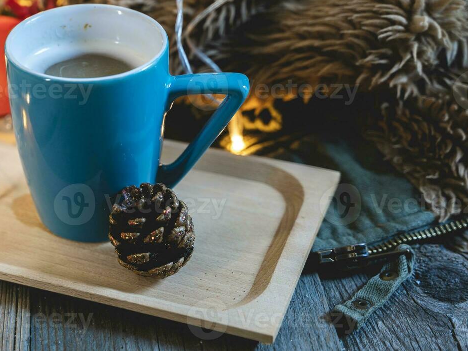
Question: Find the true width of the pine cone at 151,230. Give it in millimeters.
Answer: approximately 41mm

